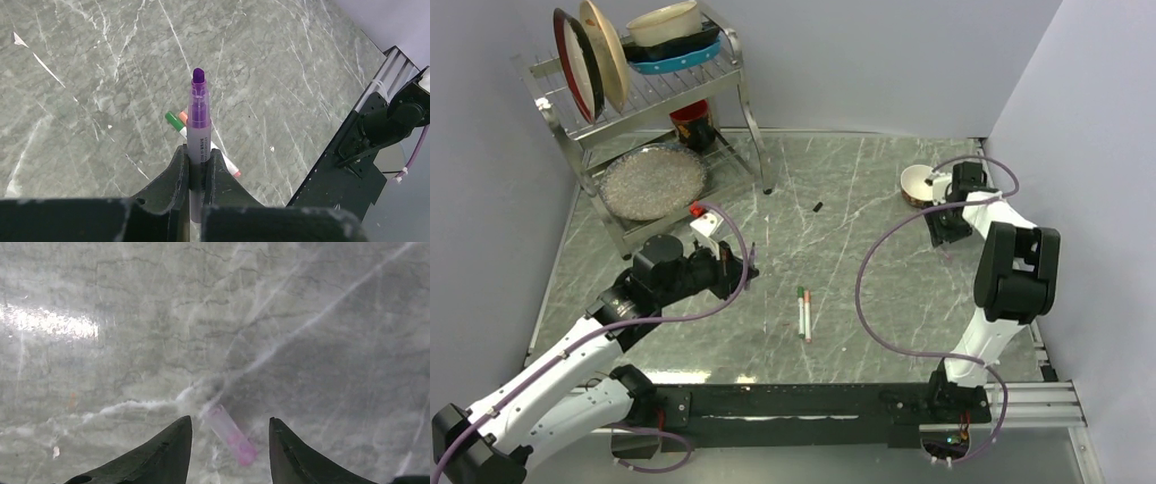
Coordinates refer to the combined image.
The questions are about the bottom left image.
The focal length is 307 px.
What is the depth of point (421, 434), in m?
0.20
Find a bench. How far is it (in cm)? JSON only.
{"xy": [101, 294], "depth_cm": 13.7}
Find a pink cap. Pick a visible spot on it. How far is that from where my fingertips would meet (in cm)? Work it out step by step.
Where the fingertips would meet: pixel (228, 424), depth ≈ 14.9 cm
Pink cap: pixel (247, 454), depth ≈ 18.9 cm
Forward = object depth − fingertip depth = 18.9 − 14.9 = 4.0 cm
Right of the fingertips ≈ 1.0 cm
Down from the fingertips ≈ 2.4 cm
Distance = √(forward² + right² + down²) = √(4.0² + 1.0² + 2.4²) = 4.8 cm
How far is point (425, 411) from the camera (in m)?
0.19
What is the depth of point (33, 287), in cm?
13.2
